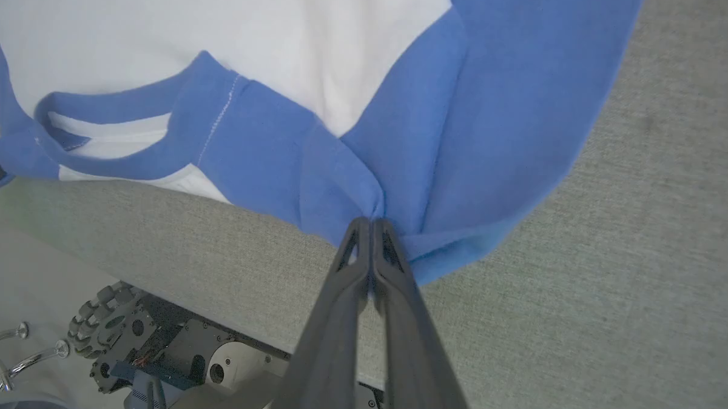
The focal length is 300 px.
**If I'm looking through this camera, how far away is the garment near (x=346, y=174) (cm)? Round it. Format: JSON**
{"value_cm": 12}

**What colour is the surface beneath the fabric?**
The surface beneath the fabric is grey.

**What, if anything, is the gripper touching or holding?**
The gripper's tips are closed on a fold of blue fabric.

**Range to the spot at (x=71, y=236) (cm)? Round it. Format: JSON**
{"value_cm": 22}

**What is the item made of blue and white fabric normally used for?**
It appears to be a garment, which is normally worn to cover the body.

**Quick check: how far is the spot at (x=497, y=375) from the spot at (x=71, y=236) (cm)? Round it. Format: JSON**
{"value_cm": 30}

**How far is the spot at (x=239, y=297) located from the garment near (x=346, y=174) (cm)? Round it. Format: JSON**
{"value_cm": 11}

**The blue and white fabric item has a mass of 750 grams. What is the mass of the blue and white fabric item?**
The blue and white fabric item has a mass of 750 grams.

